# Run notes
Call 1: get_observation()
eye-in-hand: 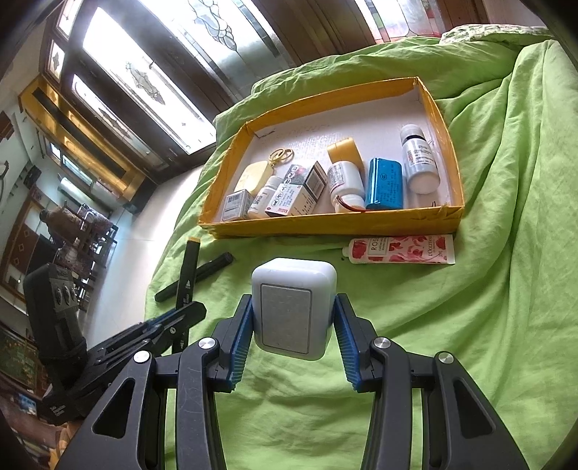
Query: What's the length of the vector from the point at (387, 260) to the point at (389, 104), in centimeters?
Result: about 24.0 centimetres
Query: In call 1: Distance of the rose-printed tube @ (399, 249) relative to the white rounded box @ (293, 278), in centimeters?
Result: about 11.9 centimetres
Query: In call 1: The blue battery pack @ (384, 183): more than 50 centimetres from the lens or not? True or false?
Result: false
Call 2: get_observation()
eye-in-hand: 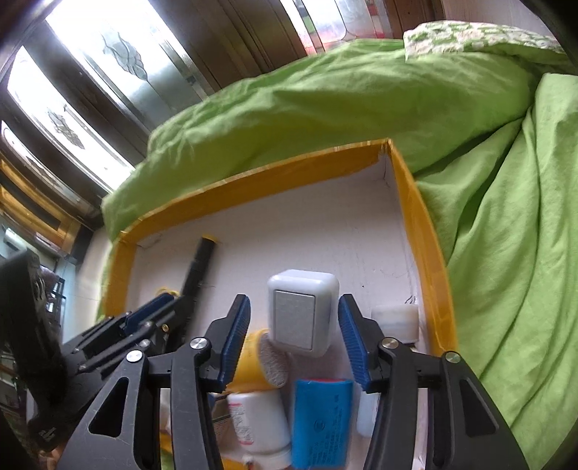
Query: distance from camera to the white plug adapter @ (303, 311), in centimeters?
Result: about 11.6 centimetres
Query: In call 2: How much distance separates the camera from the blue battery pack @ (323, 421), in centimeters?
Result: about 9.5 centimetres
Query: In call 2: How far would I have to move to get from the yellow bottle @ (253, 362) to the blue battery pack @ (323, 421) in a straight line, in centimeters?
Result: about 5.5 centimetres
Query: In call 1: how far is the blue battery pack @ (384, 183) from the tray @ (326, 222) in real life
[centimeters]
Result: about 6.8 centimetres
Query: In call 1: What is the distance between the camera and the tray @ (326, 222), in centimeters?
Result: about 20.0 centimetres
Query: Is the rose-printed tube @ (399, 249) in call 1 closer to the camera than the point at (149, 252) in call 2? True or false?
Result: true
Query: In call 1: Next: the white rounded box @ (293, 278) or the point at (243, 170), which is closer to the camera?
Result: the white rounded box @ (293, 278)
